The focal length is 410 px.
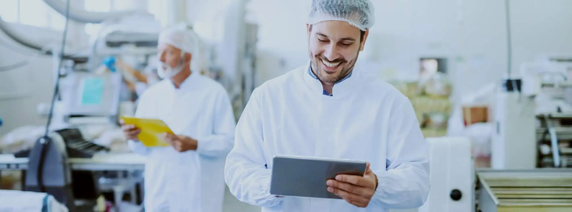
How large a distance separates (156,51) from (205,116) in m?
1.34

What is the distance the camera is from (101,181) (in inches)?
104

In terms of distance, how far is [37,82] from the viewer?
2.56m

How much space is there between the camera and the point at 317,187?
93 cm

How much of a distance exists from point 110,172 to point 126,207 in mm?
404

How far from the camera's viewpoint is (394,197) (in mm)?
981

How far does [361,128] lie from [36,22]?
6.68ft

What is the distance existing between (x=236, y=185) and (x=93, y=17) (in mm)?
1948

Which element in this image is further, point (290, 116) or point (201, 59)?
point (201, 59)

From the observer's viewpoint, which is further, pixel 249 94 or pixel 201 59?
pixel 249 94

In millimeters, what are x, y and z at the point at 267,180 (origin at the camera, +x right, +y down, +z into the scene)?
(-47, 187, 1020)

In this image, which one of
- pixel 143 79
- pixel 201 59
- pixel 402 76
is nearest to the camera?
pixel 201 59

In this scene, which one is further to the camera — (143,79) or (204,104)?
(143,79)

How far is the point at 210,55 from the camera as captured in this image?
11.9 feet

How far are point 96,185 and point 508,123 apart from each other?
8.19 ft

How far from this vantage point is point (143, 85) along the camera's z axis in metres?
2.90

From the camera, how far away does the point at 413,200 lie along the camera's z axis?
39.7 inches

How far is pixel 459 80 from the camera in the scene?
5.18 metres

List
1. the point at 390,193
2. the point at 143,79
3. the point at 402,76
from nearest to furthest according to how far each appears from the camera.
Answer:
1. the point at 390,193
2. the point at 143,79
3. the point at 402,76

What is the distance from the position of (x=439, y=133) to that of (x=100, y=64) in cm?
361

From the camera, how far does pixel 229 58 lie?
10.3 ft

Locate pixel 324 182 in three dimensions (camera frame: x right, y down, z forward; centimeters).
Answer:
(9, 17, 92)

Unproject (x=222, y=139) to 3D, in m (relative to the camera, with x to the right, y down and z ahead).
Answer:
(-0.27, 0.14, 1.71)
